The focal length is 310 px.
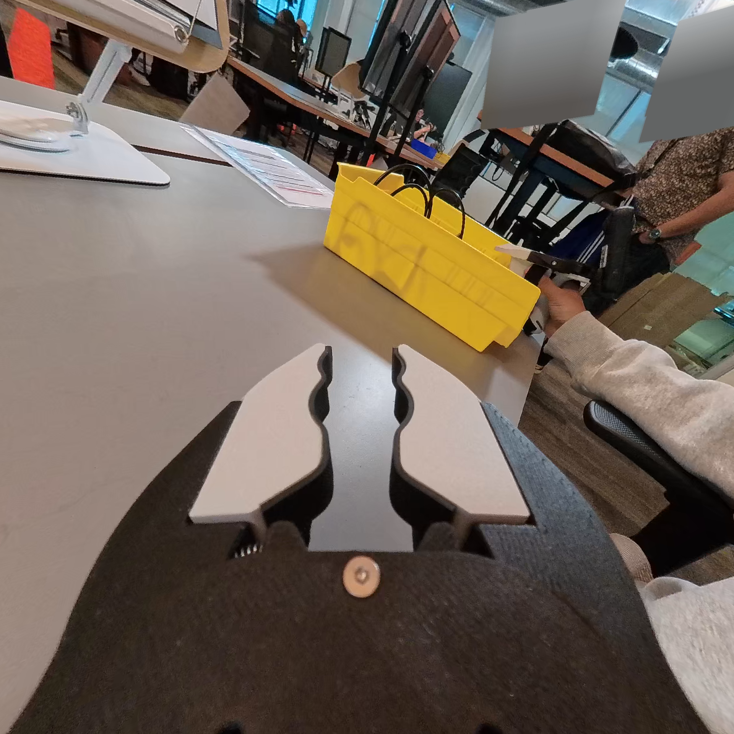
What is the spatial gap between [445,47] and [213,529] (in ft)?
5.633

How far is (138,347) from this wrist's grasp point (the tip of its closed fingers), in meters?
0.154

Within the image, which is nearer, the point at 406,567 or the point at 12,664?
the point at 406,567

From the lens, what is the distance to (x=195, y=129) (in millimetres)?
568

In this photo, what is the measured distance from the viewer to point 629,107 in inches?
172.16

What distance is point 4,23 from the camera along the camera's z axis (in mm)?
2678

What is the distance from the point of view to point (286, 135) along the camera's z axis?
433.8cm

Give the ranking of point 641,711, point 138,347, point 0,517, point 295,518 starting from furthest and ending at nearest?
point 138,347, point 0,517, point 295,518, point 641,711

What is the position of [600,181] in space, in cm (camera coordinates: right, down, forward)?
(97.9, -77.8, 129.4)

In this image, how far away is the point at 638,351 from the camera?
0.395 meters

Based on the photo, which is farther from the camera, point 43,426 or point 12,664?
point 43,426

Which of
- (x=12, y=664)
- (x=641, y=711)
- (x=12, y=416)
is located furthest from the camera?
(x=12, y=416)

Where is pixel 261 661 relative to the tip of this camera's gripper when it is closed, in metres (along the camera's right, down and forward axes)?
(-0.013, 0.048, -0.103)

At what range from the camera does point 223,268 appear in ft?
0.973

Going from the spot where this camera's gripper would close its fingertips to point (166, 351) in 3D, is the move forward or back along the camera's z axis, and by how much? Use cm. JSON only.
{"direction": "forward", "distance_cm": 5.9}

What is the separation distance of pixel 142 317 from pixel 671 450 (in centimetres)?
51.7

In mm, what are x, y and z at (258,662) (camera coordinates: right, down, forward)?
(-15, 40, 41)

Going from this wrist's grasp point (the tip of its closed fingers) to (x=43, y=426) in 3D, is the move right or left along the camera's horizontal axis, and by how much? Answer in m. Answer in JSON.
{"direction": "left", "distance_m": 0.151}

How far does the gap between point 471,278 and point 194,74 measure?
201.99 inches

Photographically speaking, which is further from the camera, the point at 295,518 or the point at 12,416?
the point at 12,416

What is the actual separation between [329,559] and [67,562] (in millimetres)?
132

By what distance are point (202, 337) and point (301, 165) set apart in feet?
2.222

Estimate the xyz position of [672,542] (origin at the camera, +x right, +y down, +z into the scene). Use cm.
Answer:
(34.4, 19.8, 34.6)

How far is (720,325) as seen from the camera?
164.31 inches

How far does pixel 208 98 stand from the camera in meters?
2.077

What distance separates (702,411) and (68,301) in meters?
0.576

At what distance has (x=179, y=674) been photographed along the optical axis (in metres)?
0.040
